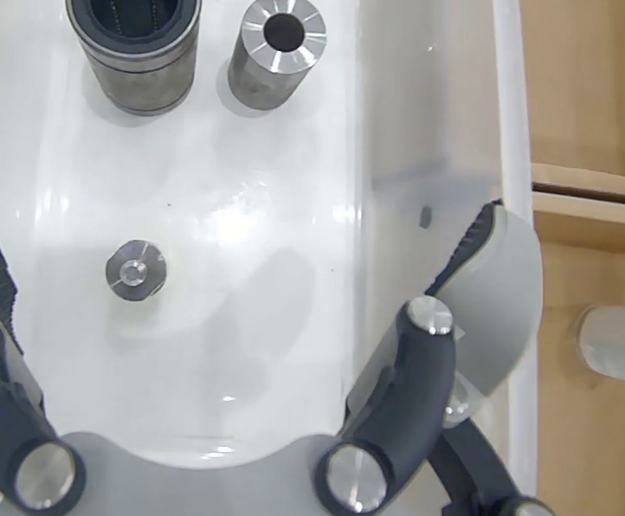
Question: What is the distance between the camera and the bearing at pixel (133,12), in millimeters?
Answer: I'd estimate 169 millimeters.

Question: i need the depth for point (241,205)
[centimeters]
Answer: Around 22.0 centimeters.

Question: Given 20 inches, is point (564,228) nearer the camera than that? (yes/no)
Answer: Yes.

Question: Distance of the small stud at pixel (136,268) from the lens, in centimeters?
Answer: 15.7 centimeters, roughly.

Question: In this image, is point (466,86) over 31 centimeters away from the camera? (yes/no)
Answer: No.

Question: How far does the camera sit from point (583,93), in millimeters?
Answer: About 277 millimeters.

